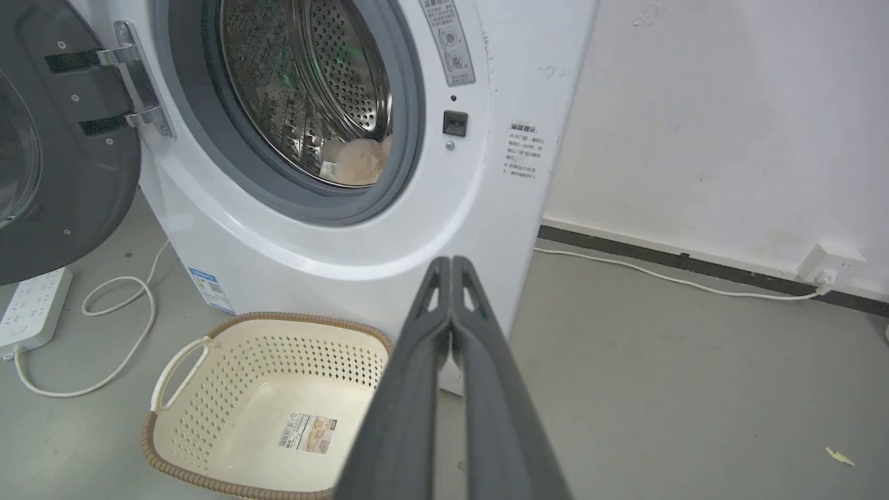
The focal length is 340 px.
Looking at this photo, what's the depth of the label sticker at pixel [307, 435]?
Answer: 0.543 meters
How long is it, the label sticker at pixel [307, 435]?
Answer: 0.082 meters
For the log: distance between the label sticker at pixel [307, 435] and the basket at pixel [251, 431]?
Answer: 0.092 meters
